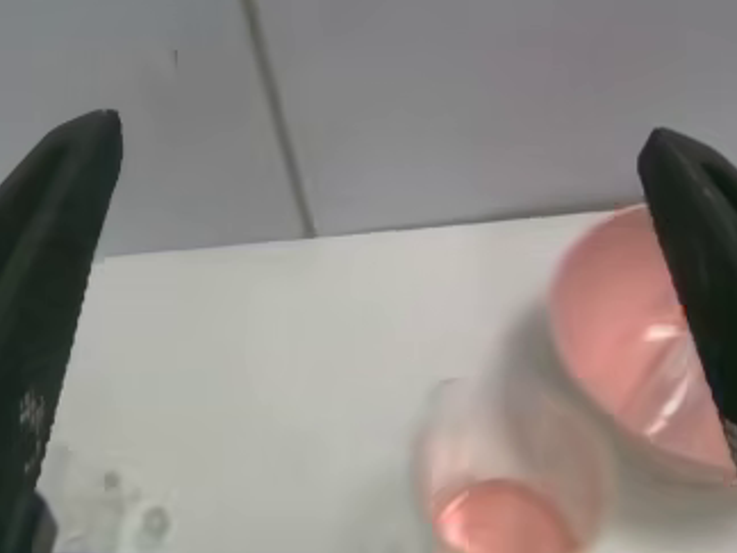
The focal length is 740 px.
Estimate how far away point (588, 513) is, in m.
0.363
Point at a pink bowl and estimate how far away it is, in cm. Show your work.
Pixel: (619, 324)
Opposite edges: (587, 235), (666, 467)
Apparent span = √((666 - 587)² + (467 - 235)²) = 245 px
True span ≈ 11.8 cm
Depth = focal length × true span / apparent span = 740 × 11.8 / 245 = 35.6 cm
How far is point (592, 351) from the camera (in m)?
0.384
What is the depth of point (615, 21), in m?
0.396
